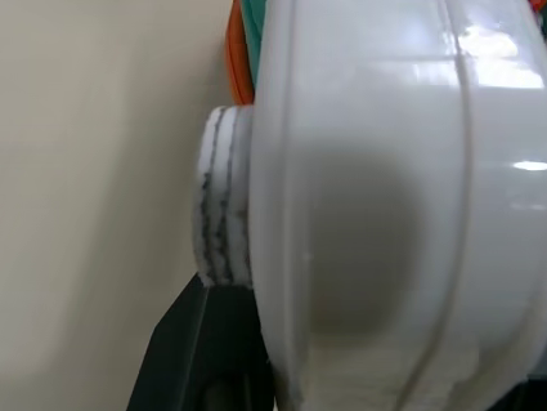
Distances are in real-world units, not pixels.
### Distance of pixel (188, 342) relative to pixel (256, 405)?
Approximately 1.1 centimeters

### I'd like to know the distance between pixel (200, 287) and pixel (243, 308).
Approximately 0.8 centimeters

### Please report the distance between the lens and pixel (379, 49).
Approximately 5.3 centimeters

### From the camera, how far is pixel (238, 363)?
Approximately 6.0 centimeters

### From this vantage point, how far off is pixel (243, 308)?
Approximately 6.5 centimeters

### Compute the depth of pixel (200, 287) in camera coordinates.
Approximately 7.0 centimeters

